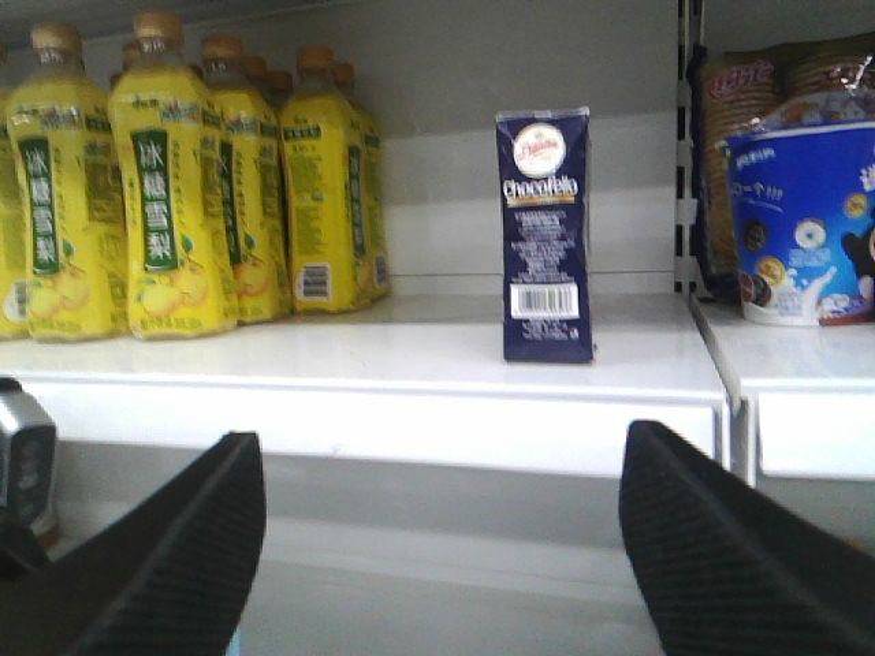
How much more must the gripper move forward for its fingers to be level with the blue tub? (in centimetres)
about 24.5cm

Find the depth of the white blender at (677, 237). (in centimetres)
I can't answer that: there isn't a white blender in the photo.

